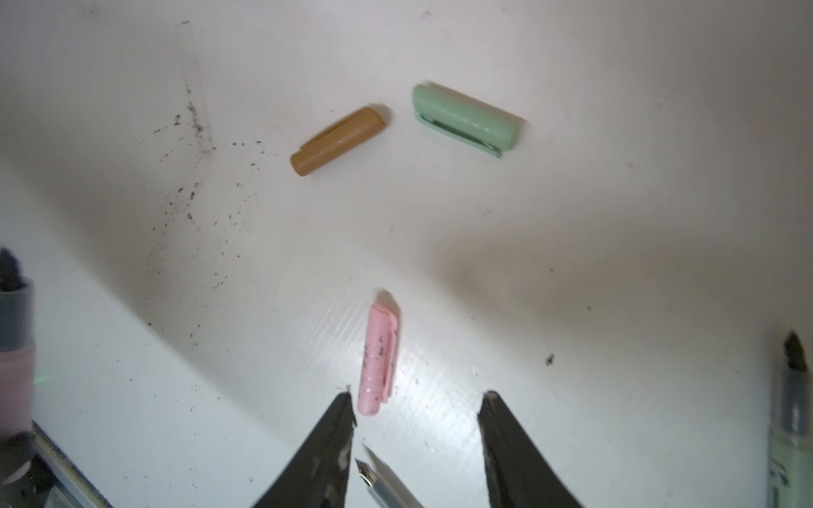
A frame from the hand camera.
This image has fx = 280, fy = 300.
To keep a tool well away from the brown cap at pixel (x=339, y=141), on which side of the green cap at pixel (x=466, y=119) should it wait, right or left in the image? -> right
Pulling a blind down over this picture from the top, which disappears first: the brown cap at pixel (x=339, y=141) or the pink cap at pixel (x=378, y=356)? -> the brown cap
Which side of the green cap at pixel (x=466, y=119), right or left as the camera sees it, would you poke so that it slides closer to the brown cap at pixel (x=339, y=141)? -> right
